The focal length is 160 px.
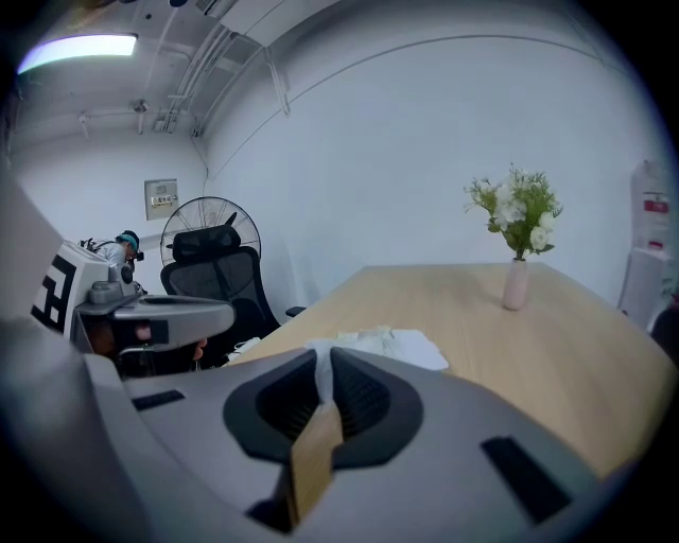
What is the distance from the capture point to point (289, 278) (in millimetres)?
1412

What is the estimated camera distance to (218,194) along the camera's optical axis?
173.6 cm

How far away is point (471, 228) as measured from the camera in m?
0.62

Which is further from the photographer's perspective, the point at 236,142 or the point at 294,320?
the point at 236,142

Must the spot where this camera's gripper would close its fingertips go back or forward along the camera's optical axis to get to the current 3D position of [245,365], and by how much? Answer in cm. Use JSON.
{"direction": "back", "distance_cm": 3.2}

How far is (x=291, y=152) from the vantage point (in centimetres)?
102.4

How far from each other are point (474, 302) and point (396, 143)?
2.737 feet

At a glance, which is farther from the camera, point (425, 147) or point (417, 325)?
point (425, 147)

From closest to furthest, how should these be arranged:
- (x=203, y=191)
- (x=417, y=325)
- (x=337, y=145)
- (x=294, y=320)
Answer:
(x=417, y=325)
(x=294, y=320)
(x=337, y=145)
(x=203, y=191)

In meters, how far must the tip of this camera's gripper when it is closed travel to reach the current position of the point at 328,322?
0.33

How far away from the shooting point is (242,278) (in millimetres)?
820

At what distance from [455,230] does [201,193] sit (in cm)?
290.1

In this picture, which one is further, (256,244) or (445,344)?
(256,244)

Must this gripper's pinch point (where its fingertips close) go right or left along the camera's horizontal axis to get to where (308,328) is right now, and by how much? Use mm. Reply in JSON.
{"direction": "left", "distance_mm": 60}

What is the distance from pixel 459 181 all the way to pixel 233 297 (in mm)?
1284

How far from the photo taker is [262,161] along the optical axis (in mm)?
1196

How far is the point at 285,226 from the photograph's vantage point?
1.26 m

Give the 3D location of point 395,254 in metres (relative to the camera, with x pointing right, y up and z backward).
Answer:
(0.352, 0.098, -0.872)

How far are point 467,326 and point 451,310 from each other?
0.07m

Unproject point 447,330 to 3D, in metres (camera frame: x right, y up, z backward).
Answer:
(0.246, -0.128, -0.292)

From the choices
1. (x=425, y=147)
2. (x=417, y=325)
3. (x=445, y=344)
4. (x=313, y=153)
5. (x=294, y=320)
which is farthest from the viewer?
(x=313, y=153)

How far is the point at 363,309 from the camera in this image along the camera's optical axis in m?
0.46

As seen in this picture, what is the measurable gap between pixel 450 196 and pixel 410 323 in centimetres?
68.8

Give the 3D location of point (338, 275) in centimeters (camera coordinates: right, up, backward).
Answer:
(4.0, -2.8, -111.8)

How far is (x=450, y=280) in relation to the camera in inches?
20.84

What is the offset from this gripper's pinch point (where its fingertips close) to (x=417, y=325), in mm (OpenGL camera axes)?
(204, -73, -232)

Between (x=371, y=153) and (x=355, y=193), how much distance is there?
0.25 meters
